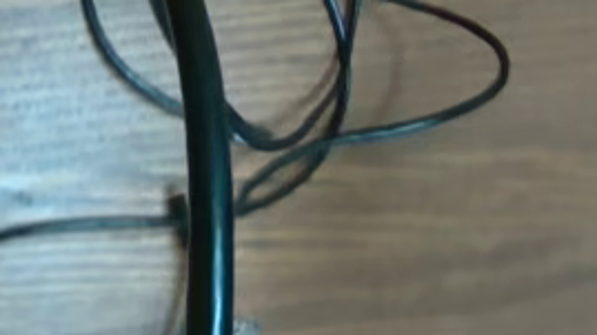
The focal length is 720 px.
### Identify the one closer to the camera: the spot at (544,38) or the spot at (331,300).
the spot at (331,300)

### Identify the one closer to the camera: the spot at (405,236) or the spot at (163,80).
the spot at (163,80)

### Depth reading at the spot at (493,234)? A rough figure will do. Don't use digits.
forty-three centimetres

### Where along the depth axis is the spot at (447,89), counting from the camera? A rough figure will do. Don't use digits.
forty-two centimetres

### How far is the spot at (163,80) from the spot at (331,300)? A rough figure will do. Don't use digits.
fourteen centimetres

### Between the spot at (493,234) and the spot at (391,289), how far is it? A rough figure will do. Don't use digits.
eight centimetres

